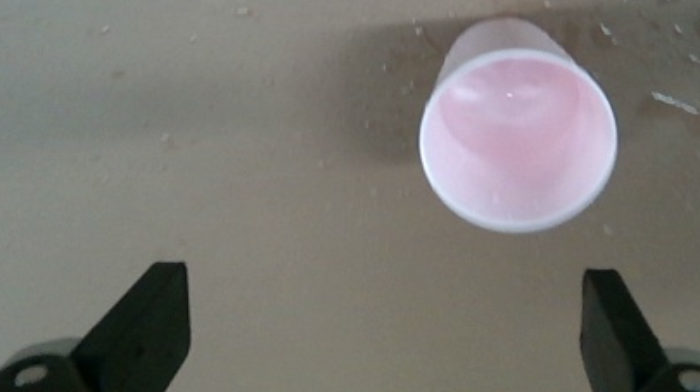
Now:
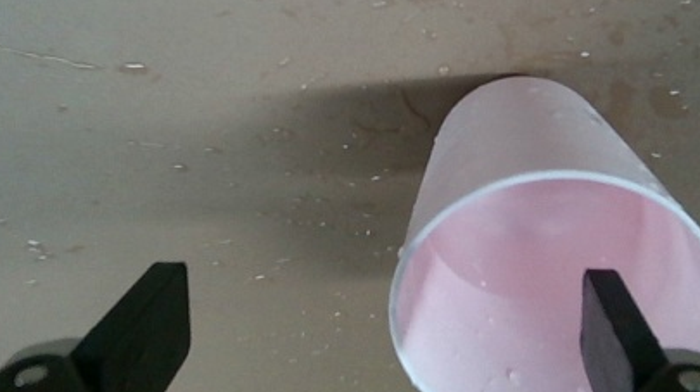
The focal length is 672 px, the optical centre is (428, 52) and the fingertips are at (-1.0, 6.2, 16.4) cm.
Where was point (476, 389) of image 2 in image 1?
[470, 201]
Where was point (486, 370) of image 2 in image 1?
[478, 194]
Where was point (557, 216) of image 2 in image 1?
[527, 113]
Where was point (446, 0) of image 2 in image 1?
out of view
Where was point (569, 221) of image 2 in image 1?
[535, 116]
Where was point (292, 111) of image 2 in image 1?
[349, 42]
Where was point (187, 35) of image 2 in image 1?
out of view
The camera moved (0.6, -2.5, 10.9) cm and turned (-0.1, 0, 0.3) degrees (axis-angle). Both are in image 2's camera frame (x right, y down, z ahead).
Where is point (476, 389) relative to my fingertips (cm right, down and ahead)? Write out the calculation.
Match in image 1: (470, 201)
Lens distortion: small
Without the rotation = (470, 201) rotated by (0.1, 0, -0.3) degrees = (471, 200)
Shift in y = 200 - 389 = -189 px
Pixels from centre = 200 - 52 = 148 px
Depth = (focal length * move down - pixels from centre * move ahead) / shift = (672 * (-2.5) - 148 * 10.9) / (-189) = (-1680 - 1613.2) / (-189) = -3293.2 / (-189) = 17.4 cm
Right of the camera = (x - centre x) * depth / focal length = (476 - 428) * 17.4 / 672 = 1.2 cm
Down from the camera = (y - centre y) * depth / focal length = (389 - 52) * 17.4 / 672 = 8.7 cm
Offset = (right, down, depth) - fingertips = (1.2, 8.7, 17.4) - (-1.0, 6.2, 16.4) = (2.2, 2.5, 1.0) cm
Would the fingertips close on that exact spot? no
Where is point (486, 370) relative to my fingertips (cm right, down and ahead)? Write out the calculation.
Match in image 1: (478, 194)
Lens distortion: small
Without the rotation = (478, 194) rotated by (0.1, 0, -0.3) degrees = (479, 193)
Shift in y = 193 - 370 = -177 px
Pixels from centre = 193 - 52 = 141 px
Depth = (focal length * move down - pixels from centre * move ahead) / shift = (672 * (-2.5) - 141 * 10.9) / (-177) = (-1680 - 1536.9) / (-177) = -3216.9 / (-177) = 18.2 cm
Right of the camera = (x - centre x) * depth / focal length = (486 - 428) * 18.2 / 672 = 1.6 cm
Down from the camera = (y - centre y) * depth / focal length = (370 - 52) * 18.2 / 672 = 8.6 cm
Offset = (right, down, depth) - fingertips = (1.6, 8.6, 18.2) - (-1.0, 6.2, 16.4) = (2.6, 2.4, 1.8) cm
Would the fingertips close on that exact spot? no
